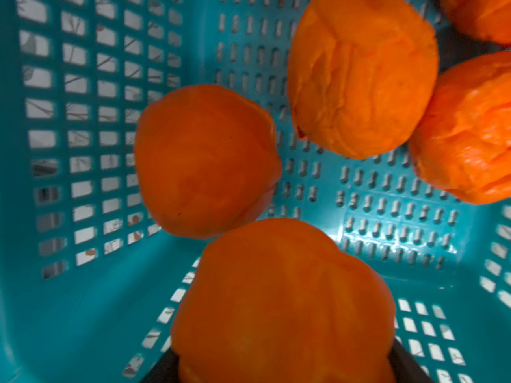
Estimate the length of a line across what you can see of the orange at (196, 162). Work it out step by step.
Actual size ~ 6.3 cm
Edge pixels: (137, 173), (275, 149)
Size in pixels = sqrt((275 - 137)**2 + (173 - 149)**2) = 140 px
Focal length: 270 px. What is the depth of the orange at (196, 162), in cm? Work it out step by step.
Distance = focal length * actual size / size in pixels = 270 * 6.3 / 140 = 12.2 cm
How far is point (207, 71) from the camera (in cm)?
17.1
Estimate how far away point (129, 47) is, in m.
0.13
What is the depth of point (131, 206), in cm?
15.3
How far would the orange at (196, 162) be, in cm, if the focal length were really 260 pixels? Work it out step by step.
Distance = focal length * actual size / size in pixels = 260 * 6.3 / 140 = 11.7 cm
